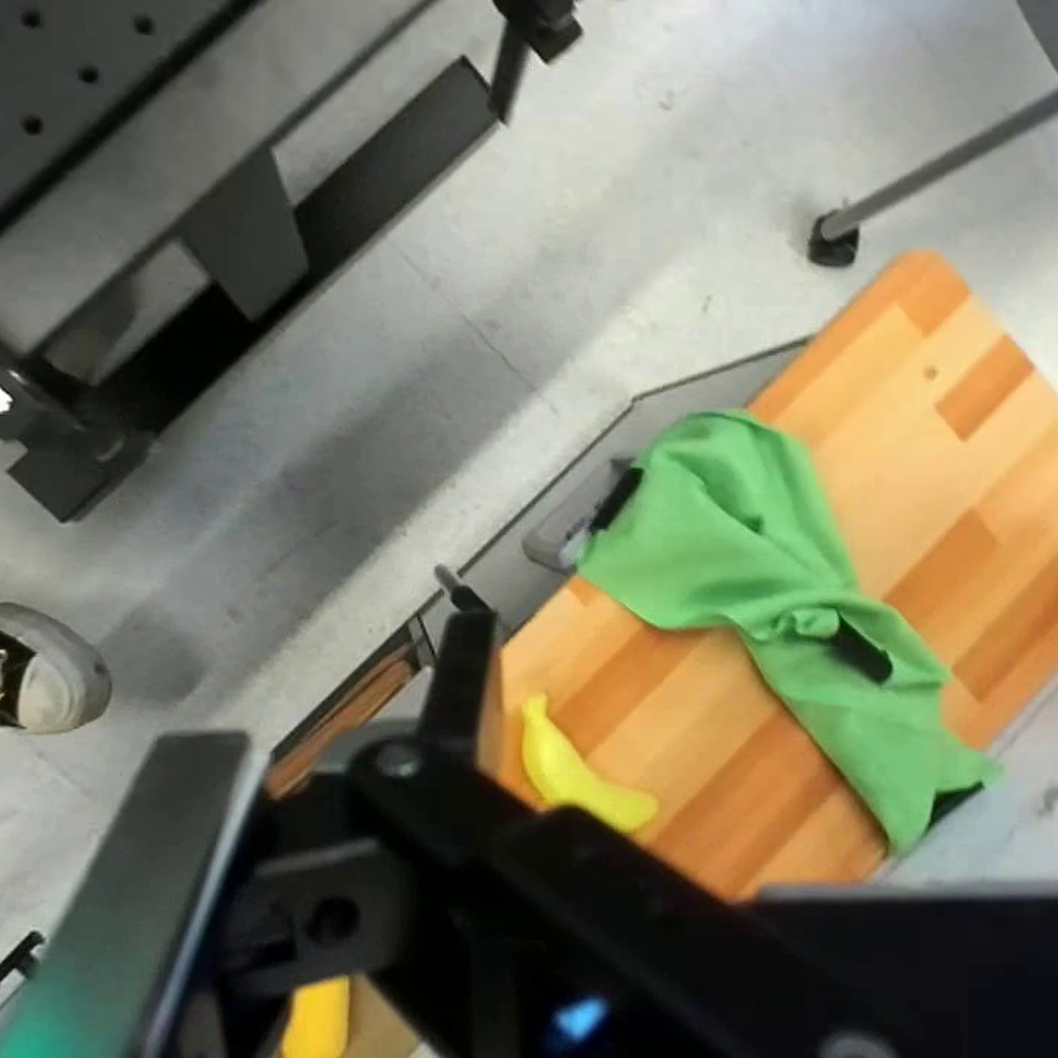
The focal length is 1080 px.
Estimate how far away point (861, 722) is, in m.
0.576
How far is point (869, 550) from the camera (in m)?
0.607
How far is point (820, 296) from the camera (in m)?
1.212
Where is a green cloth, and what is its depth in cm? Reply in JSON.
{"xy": [716, 553], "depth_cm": 56.4}
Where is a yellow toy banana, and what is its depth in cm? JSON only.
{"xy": [566, 781], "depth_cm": 56.2}
